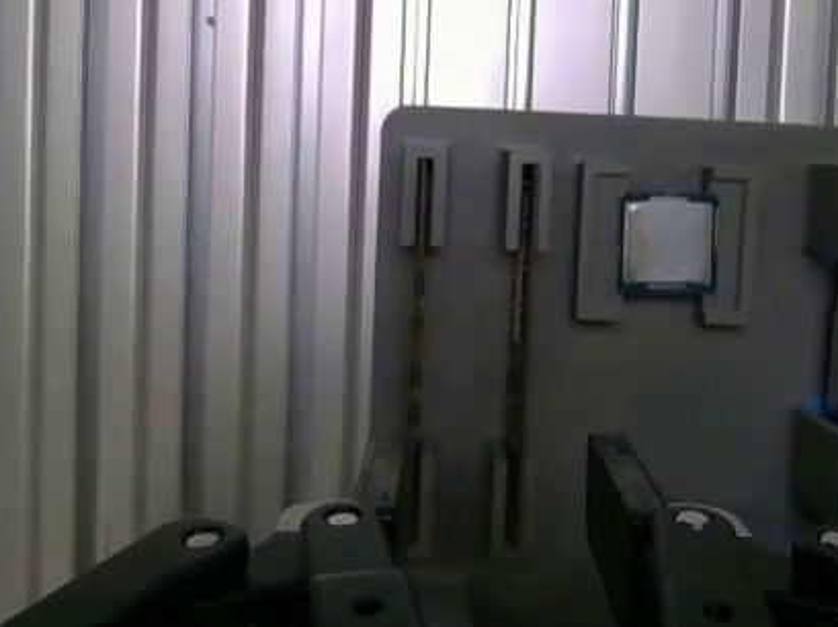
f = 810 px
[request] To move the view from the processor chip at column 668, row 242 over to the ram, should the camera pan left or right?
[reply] Left
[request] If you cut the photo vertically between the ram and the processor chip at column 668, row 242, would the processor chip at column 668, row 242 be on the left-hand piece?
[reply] No
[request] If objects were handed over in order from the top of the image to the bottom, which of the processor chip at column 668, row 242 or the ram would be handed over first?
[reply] The processor chip
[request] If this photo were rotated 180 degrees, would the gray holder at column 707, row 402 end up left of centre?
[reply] Yes
